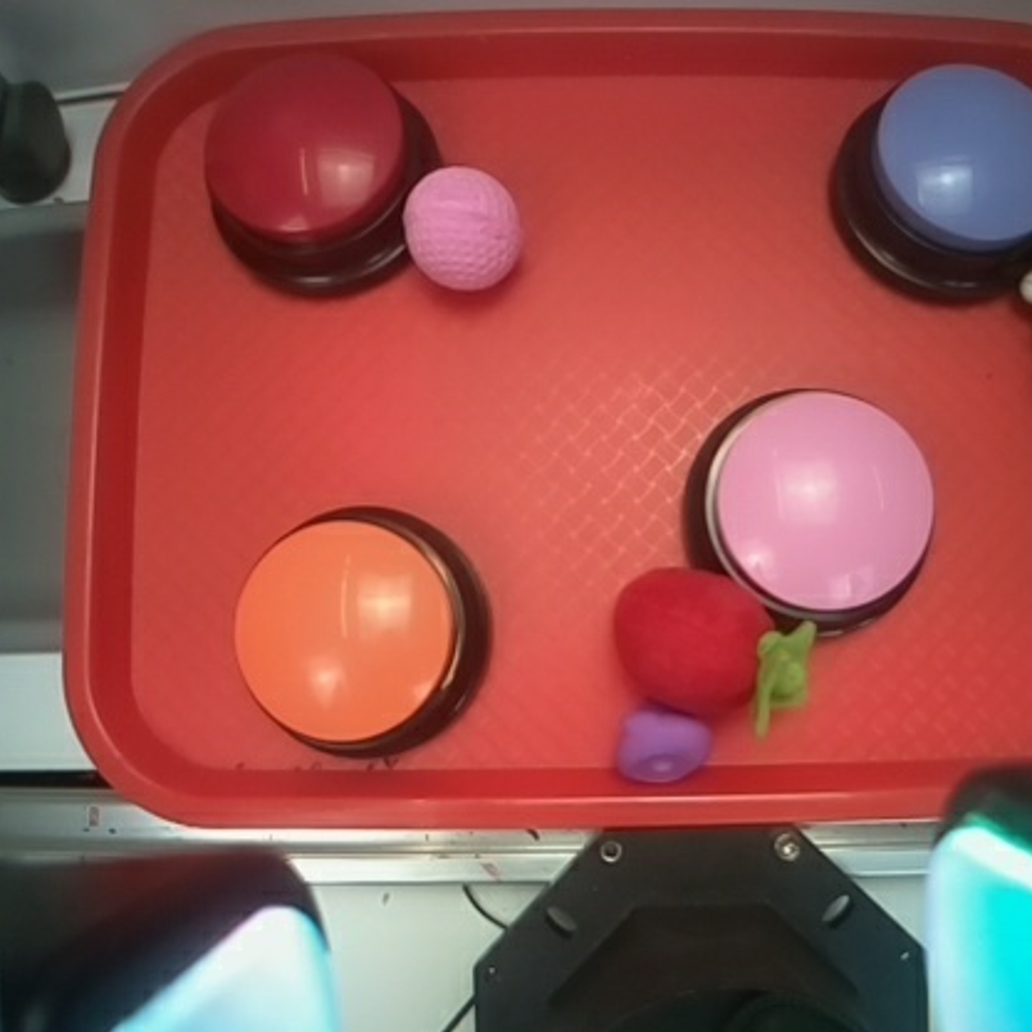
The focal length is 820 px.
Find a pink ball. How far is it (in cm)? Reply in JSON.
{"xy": [459, 228], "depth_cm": 26.1}
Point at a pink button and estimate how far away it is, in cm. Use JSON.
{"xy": [825, 506], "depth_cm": 26.1}
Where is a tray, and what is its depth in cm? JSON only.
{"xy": [134, 372], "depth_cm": 29.0}
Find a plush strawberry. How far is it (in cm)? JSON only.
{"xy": [696, 639], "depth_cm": 25.3}
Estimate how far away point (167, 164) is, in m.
0.298
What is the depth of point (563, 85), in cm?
30.3
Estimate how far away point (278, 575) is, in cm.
25.9
